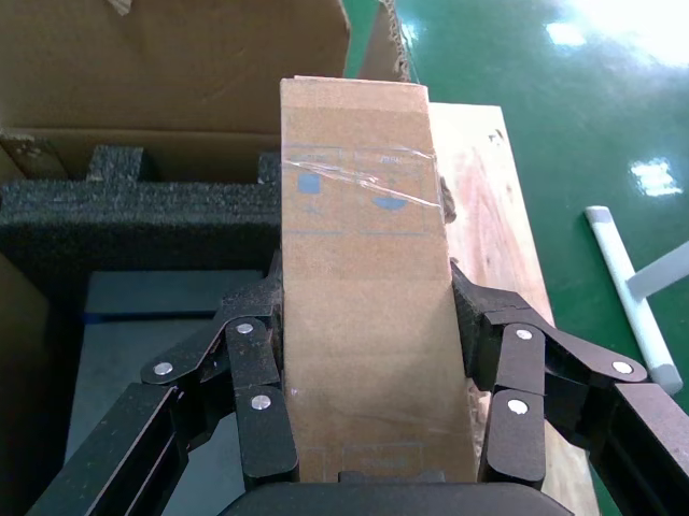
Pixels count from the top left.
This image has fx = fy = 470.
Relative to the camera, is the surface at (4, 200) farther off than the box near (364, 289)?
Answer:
Yep.
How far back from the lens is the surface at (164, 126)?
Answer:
Around 41 centimetres.
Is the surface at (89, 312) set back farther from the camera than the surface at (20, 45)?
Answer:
Yep.
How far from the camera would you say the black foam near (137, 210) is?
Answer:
Approximately 38 centimetres.
